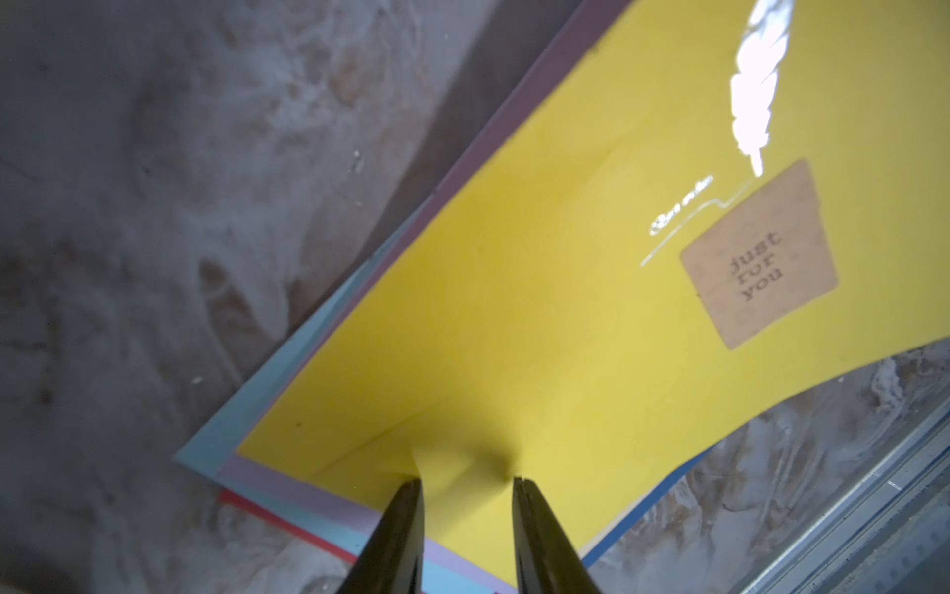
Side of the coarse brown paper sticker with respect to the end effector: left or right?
Looks like right.

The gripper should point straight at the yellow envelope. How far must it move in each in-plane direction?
You'd go 11 mm to the right and 53 mm up.

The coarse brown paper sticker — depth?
Approximately 87 mm.

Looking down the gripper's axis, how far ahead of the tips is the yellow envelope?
Around 7 mm to go.

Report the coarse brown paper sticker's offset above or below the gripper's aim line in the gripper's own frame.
Around 59 mm up, I think.

